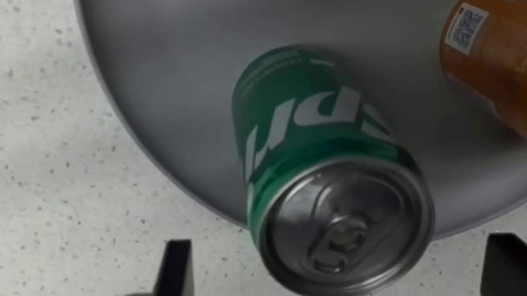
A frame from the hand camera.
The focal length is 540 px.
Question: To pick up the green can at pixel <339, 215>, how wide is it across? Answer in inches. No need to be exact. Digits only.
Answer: 2

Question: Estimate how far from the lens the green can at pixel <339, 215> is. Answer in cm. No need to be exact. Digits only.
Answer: 15

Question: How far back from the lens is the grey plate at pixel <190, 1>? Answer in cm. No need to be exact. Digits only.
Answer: 22

